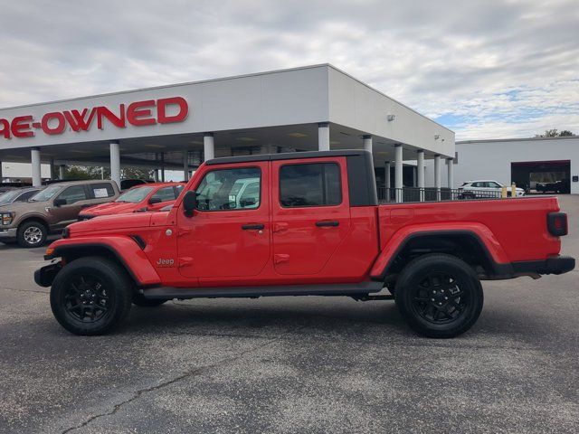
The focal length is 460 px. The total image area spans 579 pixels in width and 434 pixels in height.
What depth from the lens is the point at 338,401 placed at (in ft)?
11.2

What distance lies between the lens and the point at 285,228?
4.84 meters

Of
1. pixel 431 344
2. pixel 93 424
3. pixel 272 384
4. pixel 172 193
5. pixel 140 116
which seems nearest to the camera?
pixel 93 424

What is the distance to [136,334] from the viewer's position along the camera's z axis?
5195 millimetres

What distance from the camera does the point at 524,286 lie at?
7.30 meters

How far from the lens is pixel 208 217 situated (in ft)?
16.3

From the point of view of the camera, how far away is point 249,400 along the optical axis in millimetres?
3490

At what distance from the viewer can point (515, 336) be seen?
190 inches

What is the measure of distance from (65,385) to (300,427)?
2.06 metres

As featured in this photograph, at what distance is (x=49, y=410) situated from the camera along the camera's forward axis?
3.39 m

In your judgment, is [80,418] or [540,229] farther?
[540,229]

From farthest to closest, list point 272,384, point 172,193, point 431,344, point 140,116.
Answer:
point 140,116 → point 172,193 → point 431,344 → point 272,384

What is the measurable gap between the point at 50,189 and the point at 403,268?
12.9 metres

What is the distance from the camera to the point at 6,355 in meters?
4.55

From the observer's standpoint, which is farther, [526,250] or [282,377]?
[526,250]

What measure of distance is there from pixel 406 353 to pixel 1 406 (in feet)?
11.2

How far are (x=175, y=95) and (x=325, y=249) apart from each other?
15.4 metres

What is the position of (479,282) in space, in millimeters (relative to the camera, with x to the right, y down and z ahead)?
(1924, 666, 4695)

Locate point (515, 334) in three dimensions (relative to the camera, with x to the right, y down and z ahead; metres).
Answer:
(2.40, 1.25, 4.92)

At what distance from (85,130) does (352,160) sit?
62.2 ft

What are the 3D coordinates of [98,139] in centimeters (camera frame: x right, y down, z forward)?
(-855, -346, 2067)

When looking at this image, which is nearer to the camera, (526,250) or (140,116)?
(526,250)

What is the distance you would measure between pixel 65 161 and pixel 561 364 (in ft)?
123
